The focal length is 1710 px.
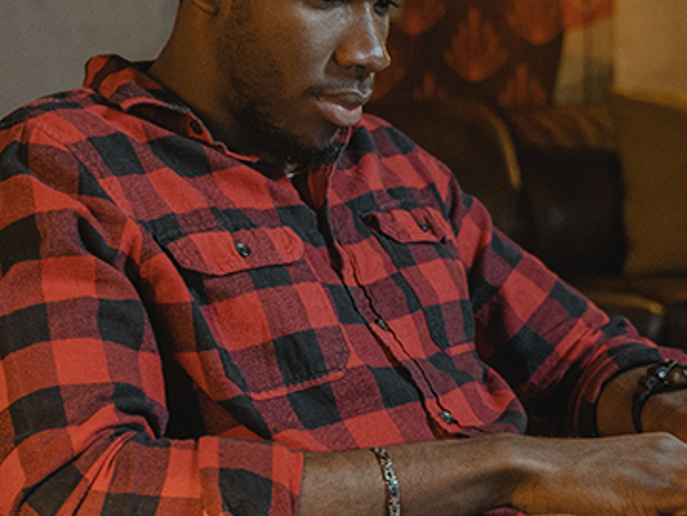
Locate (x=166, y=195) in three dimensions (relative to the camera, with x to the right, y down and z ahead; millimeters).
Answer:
(-158, -56, 1536)

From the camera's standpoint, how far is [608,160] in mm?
4553

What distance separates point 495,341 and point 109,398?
2.12 ft

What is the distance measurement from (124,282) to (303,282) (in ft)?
0.74

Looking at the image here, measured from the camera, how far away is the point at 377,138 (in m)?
1.83

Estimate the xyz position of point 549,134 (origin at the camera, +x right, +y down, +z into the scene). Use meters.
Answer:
(0.55, -0.33, 4.55)

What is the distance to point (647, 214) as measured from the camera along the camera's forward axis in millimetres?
4419

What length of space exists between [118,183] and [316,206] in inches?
9.7

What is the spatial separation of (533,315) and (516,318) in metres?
0.02

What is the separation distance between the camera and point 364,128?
1.80 m

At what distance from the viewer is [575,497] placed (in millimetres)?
1342

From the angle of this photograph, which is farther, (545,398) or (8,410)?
(545,398)

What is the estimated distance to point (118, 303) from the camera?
1372 mm

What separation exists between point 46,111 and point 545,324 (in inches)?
24.7

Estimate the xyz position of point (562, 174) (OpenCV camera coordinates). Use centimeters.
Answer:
(58, -22, 448)

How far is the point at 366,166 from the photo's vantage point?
5.72 ft

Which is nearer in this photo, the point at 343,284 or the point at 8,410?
the point at 8,410

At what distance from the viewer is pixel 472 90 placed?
16.5 ft

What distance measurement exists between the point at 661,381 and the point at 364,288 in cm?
34

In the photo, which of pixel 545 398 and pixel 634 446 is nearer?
pixel 634 446

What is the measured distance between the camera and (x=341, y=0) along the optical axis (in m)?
1.61
